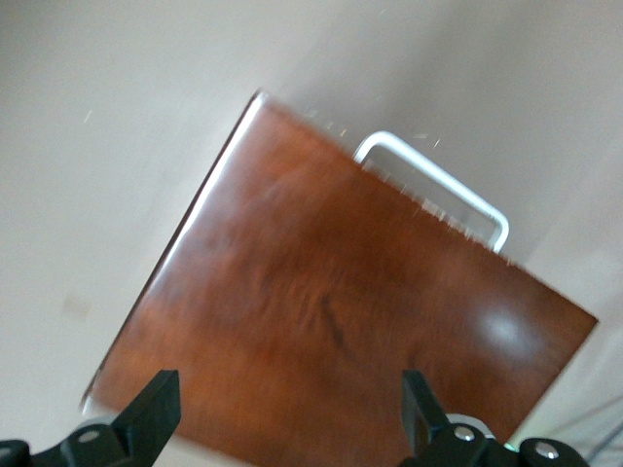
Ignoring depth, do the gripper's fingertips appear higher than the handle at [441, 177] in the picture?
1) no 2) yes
1) no
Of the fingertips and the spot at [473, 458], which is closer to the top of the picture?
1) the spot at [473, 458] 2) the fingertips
2) the fingertips
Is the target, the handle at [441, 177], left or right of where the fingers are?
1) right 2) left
1) right
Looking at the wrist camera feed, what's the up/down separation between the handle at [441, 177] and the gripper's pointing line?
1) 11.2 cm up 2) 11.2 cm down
1) 11.2 cm up
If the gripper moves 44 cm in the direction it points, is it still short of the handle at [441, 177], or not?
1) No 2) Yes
1) No
